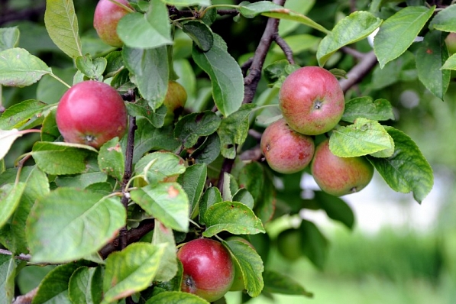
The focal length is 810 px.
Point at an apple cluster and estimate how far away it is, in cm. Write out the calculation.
Pixel: (306, 123)
Edges: (291, 74), (335, 195)
Apparent span = sqrt((335 - 291)**2 + (195 - 74)**2) = 129 px
Physical span ~ 12.5 cm
Distance from the camera = focal length * physical span / apparent span = 810 * 12.5 / 129 = 78.5 cm
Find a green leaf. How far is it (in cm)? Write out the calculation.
Pixel: (72, 224)
Edges: (27, 239), (124, 208)
Apparent span = sqrt((124 - 27)**2 + (239 - 208)**2) = 102 px
Physical span ~ 7.4 cm
Distance from the camera = focal length * physical span / apparent span = 810 * 7.4 / 102 = 58.8 cm
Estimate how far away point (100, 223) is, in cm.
59.7
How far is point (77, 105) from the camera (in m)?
0.65
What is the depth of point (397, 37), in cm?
77.1
